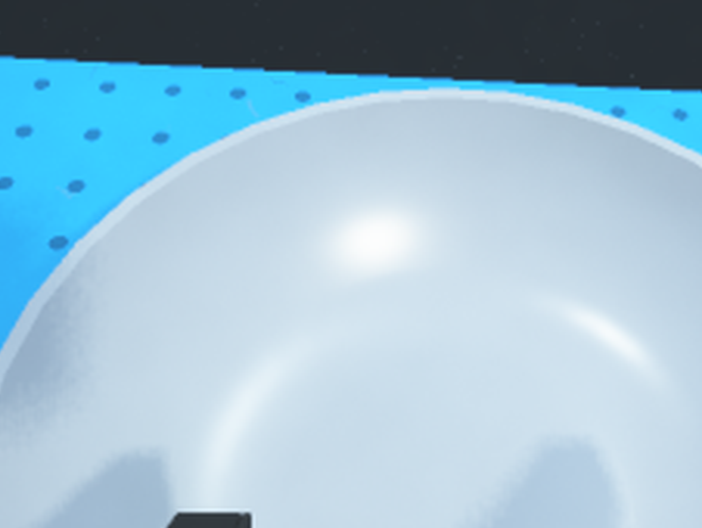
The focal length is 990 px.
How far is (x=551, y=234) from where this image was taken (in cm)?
23.2

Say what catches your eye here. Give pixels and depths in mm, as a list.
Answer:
- bowl (461, 461): 212 mm

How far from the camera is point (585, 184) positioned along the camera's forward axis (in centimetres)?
22.8

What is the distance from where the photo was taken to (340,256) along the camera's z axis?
0.233 m

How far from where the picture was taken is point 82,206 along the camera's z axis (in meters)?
0.260

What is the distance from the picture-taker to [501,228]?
234mm

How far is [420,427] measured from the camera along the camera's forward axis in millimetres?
217

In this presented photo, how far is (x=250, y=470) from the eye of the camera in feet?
0.698
